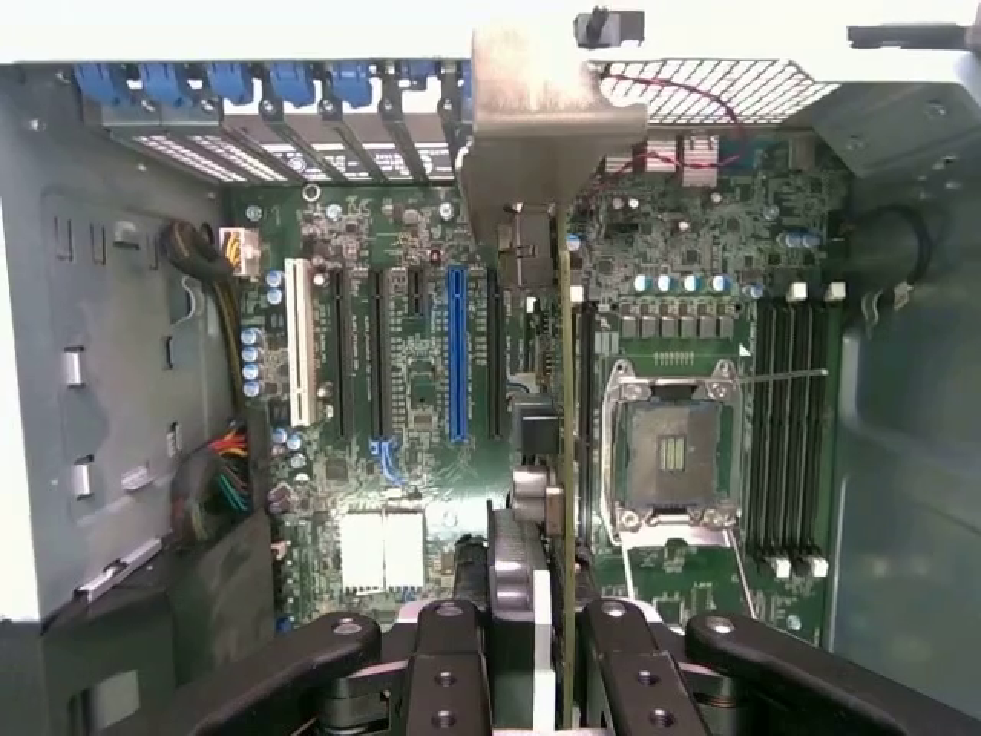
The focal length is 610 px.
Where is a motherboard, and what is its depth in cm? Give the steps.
Pixel: (396, 351)
Edge pixels: (244, 371), (834, 391)
Size in the image = √((834 − 244)² + (391 − 371)²) = 590 px
Physical size ≈ 31.5 cm
Distance = focal length × physical size ÷ size in the image = 610 × 31.5 ÷ 590 = 32.6 cm
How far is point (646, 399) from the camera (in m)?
0.323
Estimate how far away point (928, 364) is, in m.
0.260
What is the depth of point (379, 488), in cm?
32.8
